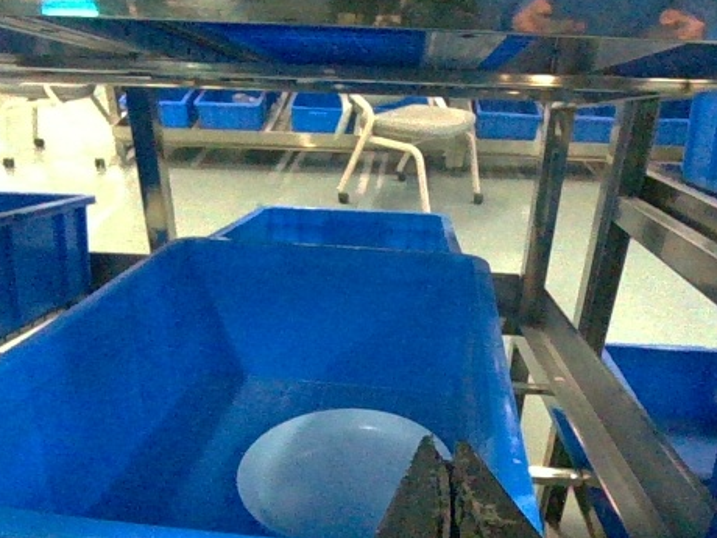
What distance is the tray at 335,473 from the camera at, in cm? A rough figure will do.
56
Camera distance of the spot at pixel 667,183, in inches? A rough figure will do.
36
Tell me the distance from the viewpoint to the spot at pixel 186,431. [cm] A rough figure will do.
61
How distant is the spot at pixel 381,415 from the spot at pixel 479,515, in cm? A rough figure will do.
54
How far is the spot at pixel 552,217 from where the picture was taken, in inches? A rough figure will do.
41
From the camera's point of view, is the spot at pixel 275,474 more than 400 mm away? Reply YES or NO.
YES.
